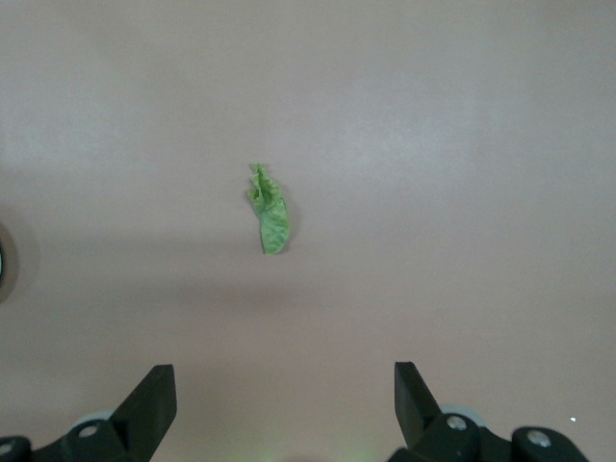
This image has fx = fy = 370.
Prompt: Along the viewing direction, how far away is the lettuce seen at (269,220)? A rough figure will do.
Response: Looks like 62 cm.

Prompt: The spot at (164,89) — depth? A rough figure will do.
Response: It's roughly 60 cm from the lens.

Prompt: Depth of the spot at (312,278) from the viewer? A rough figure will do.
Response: The camera is 64 cm from the spot at (312,278).

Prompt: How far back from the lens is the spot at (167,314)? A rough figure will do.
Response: About 66 cm.

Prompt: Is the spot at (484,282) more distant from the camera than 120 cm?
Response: No

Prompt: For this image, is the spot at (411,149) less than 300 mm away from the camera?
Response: No

